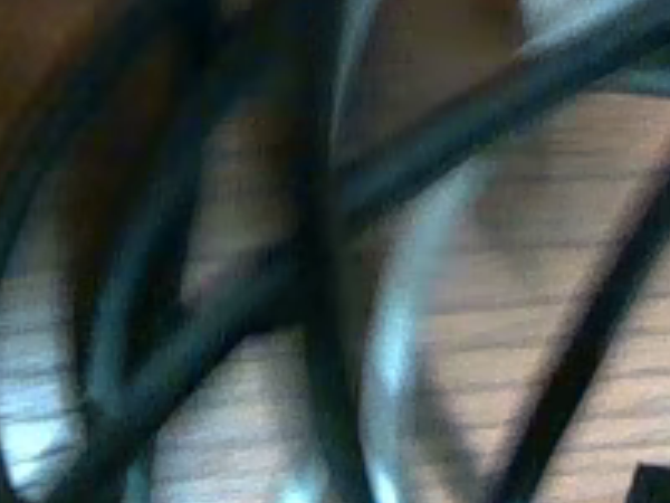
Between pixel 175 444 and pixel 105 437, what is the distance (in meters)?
0.019

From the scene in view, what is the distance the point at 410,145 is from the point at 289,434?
3.6 cm

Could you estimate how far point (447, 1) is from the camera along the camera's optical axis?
0.349 ft

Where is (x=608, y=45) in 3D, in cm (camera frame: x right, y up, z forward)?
(2.6, 2.0, 10.3)

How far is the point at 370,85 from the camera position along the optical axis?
0.349ft

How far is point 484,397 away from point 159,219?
0.047 metres

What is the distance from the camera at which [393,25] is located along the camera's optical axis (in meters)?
0.105

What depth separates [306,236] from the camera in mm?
96

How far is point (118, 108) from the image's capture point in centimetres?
9.7

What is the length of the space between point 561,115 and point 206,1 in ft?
0.140

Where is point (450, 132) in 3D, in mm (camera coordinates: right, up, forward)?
(11, 11, 101)

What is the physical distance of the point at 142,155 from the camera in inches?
3.90

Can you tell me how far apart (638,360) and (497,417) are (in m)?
0.020

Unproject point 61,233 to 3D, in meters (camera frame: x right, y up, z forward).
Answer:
(-0.025, 0.002, 0.099)

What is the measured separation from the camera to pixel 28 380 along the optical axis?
10.3 cm

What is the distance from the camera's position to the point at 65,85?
0.307ft

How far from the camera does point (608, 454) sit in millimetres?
138
